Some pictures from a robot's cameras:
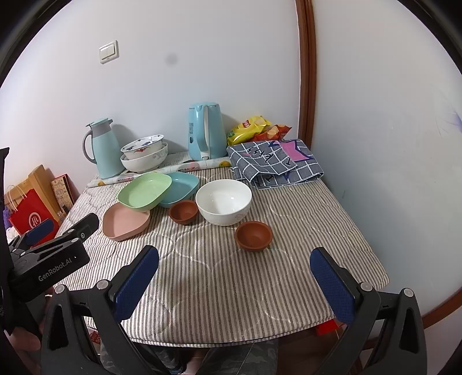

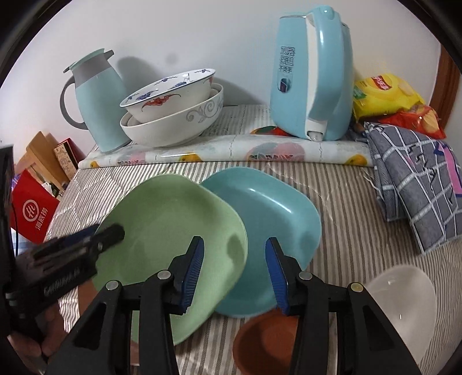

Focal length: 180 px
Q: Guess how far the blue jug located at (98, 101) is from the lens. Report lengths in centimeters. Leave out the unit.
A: 24.1
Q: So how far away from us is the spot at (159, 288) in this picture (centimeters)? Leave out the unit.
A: 6.7
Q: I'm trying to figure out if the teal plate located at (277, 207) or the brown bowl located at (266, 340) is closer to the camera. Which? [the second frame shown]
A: brown bowl
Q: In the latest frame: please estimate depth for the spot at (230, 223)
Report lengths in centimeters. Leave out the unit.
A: 14.0
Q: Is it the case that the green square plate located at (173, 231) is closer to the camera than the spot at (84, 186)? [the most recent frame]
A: yes
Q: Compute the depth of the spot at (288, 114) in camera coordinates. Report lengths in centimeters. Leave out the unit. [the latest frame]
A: 24.2
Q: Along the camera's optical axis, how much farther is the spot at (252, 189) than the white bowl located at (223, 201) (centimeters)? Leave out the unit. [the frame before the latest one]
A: 6.8
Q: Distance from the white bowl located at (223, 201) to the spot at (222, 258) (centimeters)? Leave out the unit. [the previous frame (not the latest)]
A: 14.7
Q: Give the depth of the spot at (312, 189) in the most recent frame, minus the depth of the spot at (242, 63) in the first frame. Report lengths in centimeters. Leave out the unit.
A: -34.6
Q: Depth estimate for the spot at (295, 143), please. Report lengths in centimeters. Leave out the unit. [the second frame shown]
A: 22.2
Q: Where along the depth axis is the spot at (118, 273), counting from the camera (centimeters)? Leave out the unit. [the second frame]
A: 14.3
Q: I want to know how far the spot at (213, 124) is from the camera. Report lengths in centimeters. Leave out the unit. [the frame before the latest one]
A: 56.2
